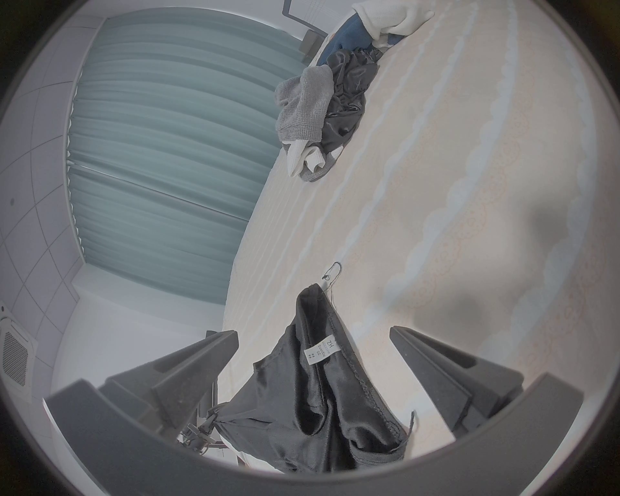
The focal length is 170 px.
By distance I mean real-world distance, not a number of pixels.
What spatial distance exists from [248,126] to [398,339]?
158.9 centimetres

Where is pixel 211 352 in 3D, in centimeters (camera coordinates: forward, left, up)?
(6.4, 4.6, -4.8)

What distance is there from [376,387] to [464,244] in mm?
119

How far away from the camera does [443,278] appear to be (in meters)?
0.088

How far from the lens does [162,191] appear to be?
4.103 ft

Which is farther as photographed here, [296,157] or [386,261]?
[296,157]

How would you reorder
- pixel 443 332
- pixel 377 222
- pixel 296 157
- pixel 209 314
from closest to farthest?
pixel 443 332
pixel 377 222
pixel 296 157
pixel 209 314

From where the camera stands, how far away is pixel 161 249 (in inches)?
63.34

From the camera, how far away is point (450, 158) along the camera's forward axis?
95 mm

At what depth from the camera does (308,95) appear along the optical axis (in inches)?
8.07

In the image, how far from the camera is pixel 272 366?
0.214 metres

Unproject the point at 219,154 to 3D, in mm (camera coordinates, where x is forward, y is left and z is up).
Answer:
(1224, 779, 806)

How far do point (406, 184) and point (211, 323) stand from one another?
2.780m

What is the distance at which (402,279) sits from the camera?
114 millimetres

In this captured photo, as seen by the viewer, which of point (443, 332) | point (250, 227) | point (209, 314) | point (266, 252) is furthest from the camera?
point (209, 314)

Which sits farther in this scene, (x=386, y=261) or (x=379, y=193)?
(x=379, y=193)

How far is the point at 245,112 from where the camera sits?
1064mm

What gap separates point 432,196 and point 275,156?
1507 millimetres

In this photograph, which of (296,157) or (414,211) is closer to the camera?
(414,211)

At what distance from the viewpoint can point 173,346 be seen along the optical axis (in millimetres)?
1642

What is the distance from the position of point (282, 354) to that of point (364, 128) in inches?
13.62

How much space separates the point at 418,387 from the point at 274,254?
37.3 cm

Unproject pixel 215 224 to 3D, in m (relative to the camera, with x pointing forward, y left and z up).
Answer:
(1.616, 0.991, 0.251)
